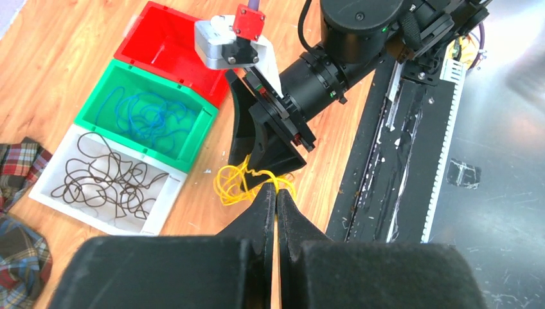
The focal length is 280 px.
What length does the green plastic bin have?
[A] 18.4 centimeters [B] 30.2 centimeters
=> [A] 18.4 centimeters
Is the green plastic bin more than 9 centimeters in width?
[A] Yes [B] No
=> [A] Yes
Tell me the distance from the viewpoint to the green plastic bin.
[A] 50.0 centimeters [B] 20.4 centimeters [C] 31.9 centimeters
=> [A] 50.0 centimeters
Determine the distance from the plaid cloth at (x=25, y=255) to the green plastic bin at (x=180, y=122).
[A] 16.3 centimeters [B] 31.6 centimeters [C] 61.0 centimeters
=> [B] 31.6 centimeters
